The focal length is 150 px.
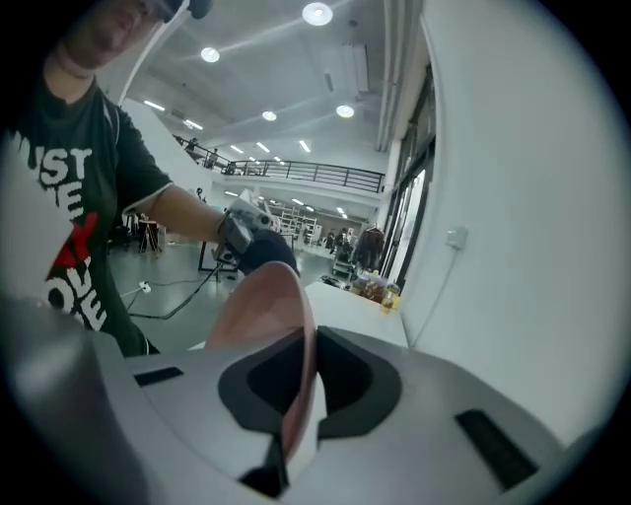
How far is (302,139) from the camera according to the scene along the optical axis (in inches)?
193.35

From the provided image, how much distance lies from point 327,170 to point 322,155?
2.369 ft

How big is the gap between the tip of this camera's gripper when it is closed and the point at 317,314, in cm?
59.9

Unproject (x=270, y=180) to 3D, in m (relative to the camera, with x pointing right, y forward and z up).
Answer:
(-1.986, 5.648, 3.003)

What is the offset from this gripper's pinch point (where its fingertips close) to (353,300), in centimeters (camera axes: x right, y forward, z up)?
(22.9, 79.5, -24.6)

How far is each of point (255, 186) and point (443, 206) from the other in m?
6.84

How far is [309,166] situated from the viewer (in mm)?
5499

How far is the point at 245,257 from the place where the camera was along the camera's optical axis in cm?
21.7

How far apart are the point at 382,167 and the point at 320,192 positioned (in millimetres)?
2645

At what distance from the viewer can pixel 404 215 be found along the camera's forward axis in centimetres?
249.1

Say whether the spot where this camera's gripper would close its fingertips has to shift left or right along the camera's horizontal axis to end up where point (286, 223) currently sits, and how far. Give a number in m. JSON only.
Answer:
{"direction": "left", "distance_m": 1.322}

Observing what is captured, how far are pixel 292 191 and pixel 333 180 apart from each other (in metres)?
1.73

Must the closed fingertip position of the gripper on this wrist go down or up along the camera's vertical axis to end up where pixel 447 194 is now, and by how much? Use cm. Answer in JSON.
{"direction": "up", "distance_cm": 37.0}

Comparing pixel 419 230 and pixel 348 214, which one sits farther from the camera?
pixel 348 214

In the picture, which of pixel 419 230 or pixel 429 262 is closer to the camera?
pixel 429 262

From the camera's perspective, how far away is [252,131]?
4598mm

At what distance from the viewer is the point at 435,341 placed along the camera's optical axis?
0.43m

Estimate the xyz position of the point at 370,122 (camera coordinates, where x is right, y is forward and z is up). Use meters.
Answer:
(1.779, 3.968, 4.488)

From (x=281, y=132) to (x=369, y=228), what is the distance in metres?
4.95

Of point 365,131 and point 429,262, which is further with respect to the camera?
point 365,131

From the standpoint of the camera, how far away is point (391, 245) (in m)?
2.87

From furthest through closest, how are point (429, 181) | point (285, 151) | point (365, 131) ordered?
point (285, 151)
point (365, 131)
point (429, 181)

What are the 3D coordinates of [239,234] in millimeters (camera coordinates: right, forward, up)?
(-125, 216, 30)

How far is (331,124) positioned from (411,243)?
202.97 inches

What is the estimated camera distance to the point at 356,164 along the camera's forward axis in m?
5.28

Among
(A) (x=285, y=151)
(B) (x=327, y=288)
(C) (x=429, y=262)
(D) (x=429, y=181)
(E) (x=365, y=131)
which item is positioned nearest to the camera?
(C) (x=429, y=262)

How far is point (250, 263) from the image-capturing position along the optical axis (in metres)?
0.22
